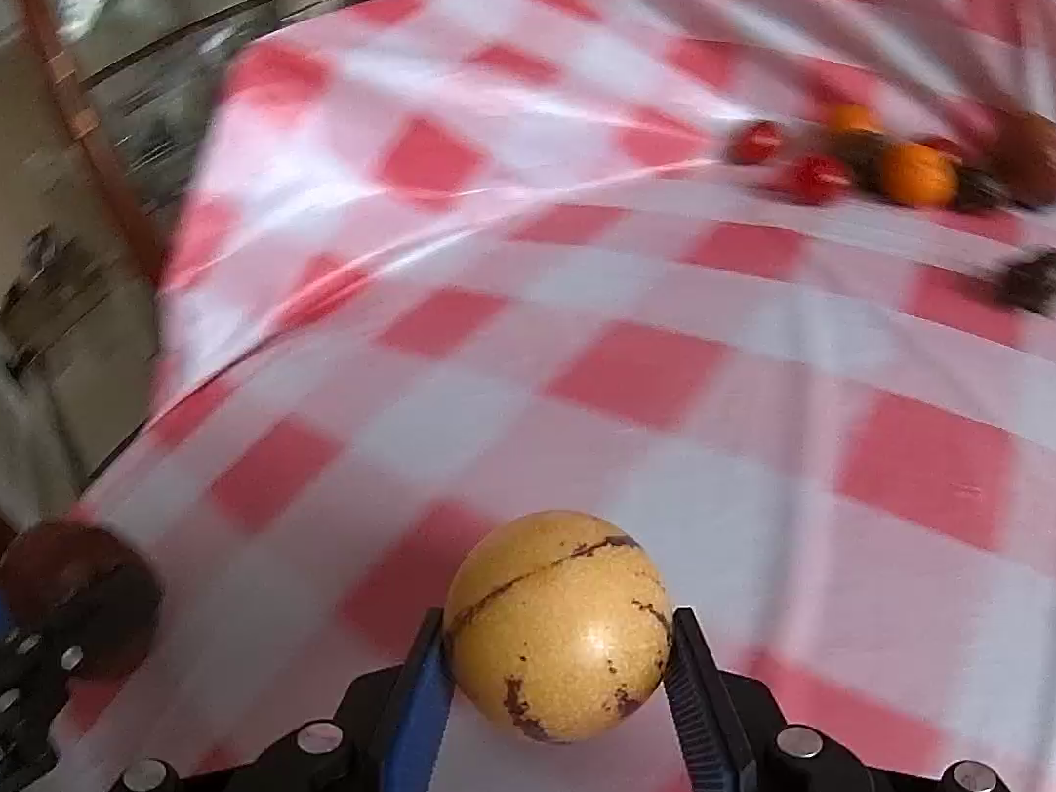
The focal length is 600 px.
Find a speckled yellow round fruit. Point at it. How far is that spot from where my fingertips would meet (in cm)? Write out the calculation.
Where the fingertips would meet: pixel (563, 644), depth ≈ 12.9 cm
Speckled yellow round fruit: pixel (558, 622), depth ≈ 9.5 cm
Forward = object depth - fingertip depth = 9.5 - 12.9 = -3.4 cm
Right of the fingertips ≈ -0.1 cm
Down from the fingertips ≈ -1.3 cm
Total distance = √(forward² + right² + down²) = √((-3.4)² + (-0.1)² + (-1.3)²) = 3.6 cm
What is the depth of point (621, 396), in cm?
21.8
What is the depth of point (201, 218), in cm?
28.1
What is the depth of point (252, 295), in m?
0.30
